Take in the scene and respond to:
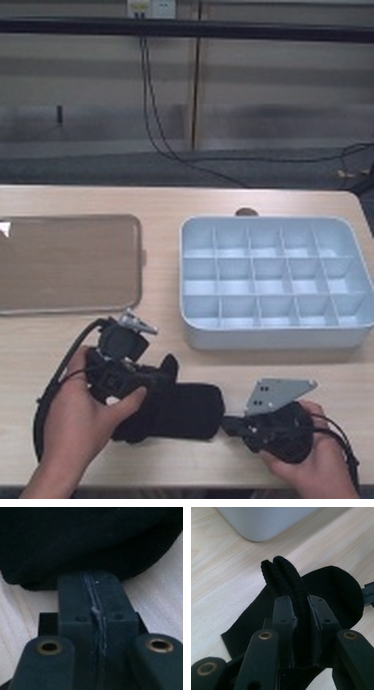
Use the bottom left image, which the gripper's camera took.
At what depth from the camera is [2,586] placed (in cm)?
12.0

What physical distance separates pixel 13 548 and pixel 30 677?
0.069 meters

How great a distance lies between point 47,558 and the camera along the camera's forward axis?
93 millimetres

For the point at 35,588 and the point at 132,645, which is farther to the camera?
the point at 35,588

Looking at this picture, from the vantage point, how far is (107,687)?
69mm

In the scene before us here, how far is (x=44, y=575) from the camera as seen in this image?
9.7cm

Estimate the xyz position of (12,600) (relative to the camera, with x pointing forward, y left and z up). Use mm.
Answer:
(118, 30, -1)

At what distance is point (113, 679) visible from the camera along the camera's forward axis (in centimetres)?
6.8

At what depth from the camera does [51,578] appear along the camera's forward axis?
3.92 inches

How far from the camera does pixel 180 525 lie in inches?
4.23

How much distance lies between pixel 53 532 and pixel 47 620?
0.149 ft

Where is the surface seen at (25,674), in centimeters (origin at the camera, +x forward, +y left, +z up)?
(5.5, 1.1, -1.3)

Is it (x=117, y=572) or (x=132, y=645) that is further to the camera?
(x=117, y=572)

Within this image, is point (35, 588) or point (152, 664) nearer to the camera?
point (152, 664)

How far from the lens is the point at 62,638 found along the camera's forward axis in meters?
0.063

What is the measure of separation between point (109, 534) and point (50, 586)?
0.027 metres

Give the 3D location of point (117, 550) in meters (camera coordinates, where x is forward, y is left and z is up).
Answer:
(0.099, -0.008, 0.015)

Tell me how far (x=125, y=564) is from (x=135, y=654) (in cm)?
4.6

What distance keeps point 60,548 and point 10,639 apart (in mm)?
40

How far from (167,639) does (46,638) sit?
0.079ft

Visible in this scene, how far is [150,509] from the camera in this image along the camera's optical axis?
0.093 metres
